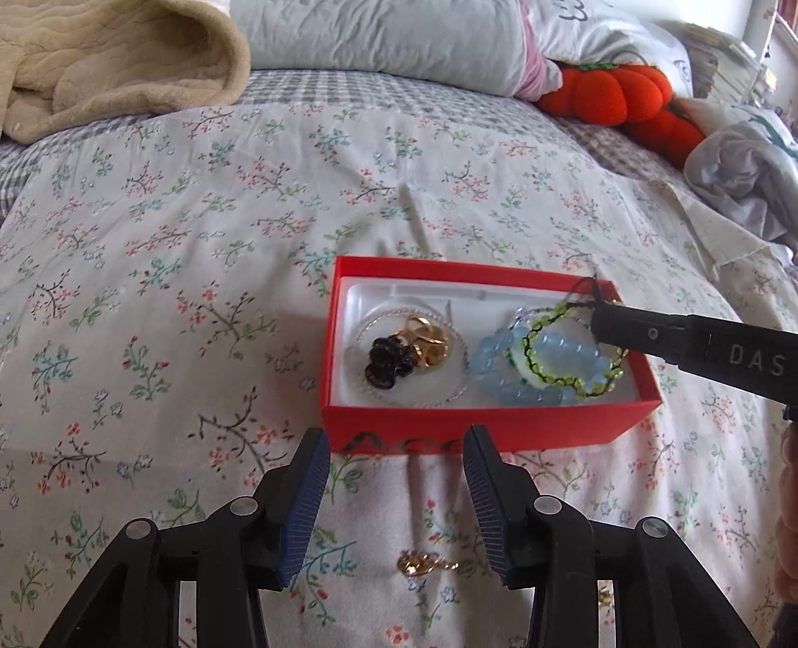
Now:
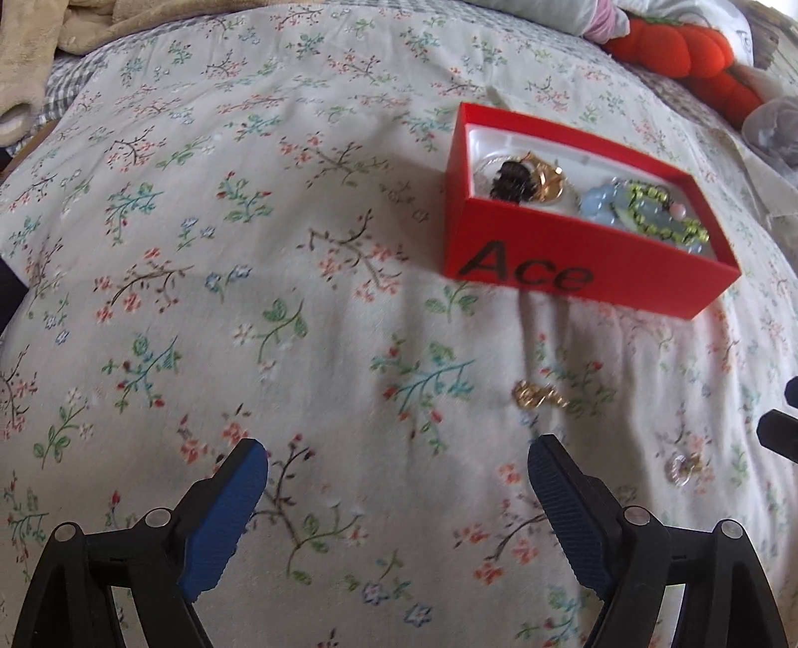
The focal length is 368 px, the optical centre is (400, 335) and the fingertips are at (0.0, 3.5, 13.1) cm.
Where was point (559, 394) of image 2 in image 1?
[447, 560]
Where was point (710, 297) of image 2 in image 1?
[628, 424]
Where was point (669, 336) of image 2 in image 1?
[580, 471]
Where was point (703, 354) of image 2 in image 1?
[624, 475]
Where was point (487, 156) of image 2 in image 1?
[369, 313]
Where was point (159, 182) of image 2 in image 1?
[73, 345]
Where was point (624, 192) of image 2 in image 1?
[524, 332]
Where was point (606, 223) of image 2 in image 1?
[490, 394]
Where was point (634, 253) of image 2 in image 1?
[526, 418]
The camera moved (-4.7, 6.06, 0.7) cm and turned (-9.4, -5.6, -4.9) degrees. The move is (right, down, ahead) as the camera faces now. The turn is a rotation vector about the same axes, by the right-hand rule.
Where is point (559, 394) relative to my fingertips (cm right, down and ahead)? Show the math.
Match in image 1: (447, 560)
Lens distortion: too large to triangulate
Depth by eye ≈ 17.2 cm
Right of the camera ≈ 8.0 cm
Down from the camera ≈ 3.0 cm
Offset = (right, down, depth) - fingertips = (8.0, 3.0, 17.2) - (0.0, 3.5, 13.1) = (8.0, -0.5, 4.1) cm
Is that point where the fingertips would close? no
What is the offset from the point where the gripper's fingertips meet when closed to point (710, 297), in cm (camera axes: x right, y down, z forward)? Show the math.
Match in image 1: (628, 424)
Lens distortion: too large to triangulate
Depth by eye ≈ 17.1 cm
Right of the camera ≈ 19.8 cm
Down from the camera ≈ -2.5 cm
Offset = (right, down, depth) - fingertips = (19.8, -2.5, 17.1) - (0.0, 3.5, 13.1) = (19.8, -6.0, 4.0) cm
Is that point where the fingertips would close? no
